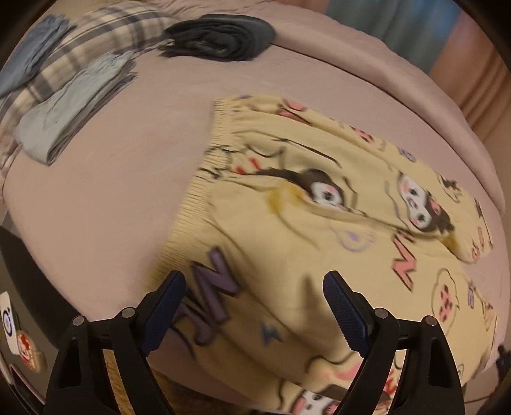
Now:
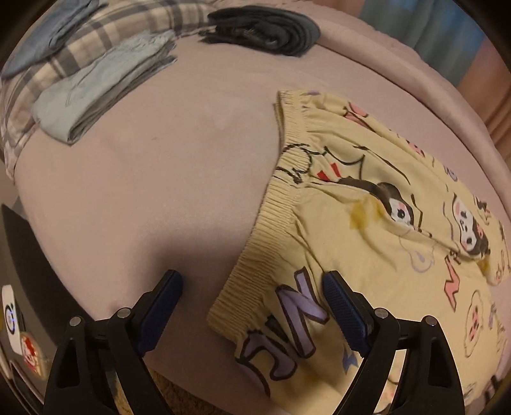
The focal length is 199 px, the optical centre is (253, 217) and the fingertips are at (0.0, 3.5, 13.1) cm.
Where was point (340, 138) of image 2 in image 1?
[262, 134]
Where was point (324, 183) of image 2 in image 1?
[241, 176]
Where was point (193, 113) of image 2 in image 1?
[142, 129]
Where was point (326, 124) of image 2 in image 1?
[251, 123]
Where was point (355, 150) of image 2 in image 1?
[274, 143]
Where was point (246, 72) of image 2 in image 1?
[192, 84]
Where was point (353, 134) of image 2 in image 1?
[274, 129]
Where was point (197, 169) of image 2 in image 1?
[140, 177]
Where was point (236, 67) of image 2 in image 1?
[185, 80]
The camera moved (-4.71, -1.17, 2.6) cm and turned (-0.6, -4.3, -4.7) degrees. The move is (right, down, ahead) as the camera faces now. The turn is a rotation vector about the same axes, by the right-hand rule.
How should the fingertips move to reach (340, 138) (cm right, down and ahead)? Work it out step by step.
In image 1: (262, 134)
Lens distortion: too large to triangulate
Depth ≈ 15.3 cm
Right of the camera ≈ 7.7 cm
Down from the camera ≈ -7.0 cm
From the fingertips = (right, down, depth) - fingertips = (7.7, -7.0, 15.3) - (0.0, 3.5, 13.1) = (7.7, -10.5, 2.2) cm
Between the fingers? no
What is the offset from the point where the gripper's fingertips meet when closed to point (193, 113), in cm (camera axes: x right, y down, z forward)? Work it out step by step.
In image 1: (142, 129)
Lens distortion: too large to triangulate
Depth ≈ 16.7 cm
Right of the camera ≈ -5.8 cm
Down from the camera ≈ -10.1 cm
From the fingertips = (right, down, depth) - fingertips = (-5.8, -10.1, 16.7) - (0.0, 3.5, 13.1) = (-5.8, -13.6, 3.6) cm
Between the fingers? no
